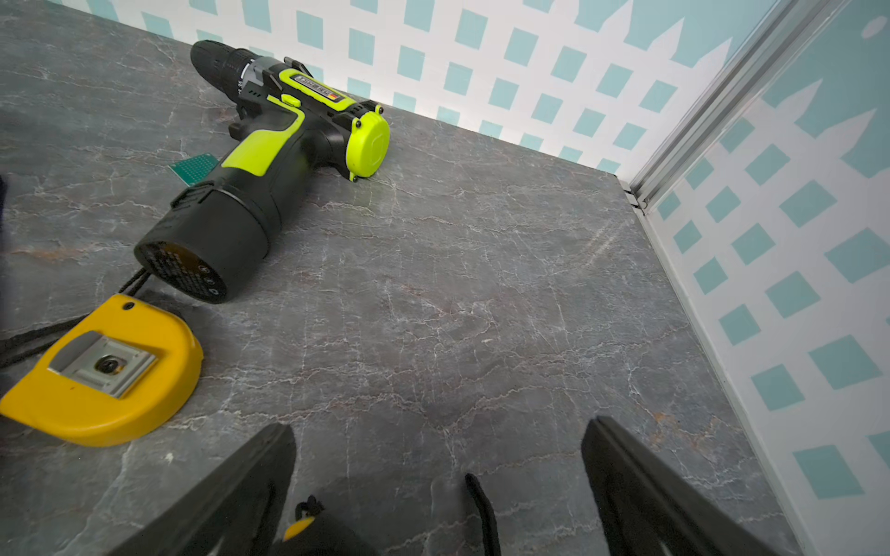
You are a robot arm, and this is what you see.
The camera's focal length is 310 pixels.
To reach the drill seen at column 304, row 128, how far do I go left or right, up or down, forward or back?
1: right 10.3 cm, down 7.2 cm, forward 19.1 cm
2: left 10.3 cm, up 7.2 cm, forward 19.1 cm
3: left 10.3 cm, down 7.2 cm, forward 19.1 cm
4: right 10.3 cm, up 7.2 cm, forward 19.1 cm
2

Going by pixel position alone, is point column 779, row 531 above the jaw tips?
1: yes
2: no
2

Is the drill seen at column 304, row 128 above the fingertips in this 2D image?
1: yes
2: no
1

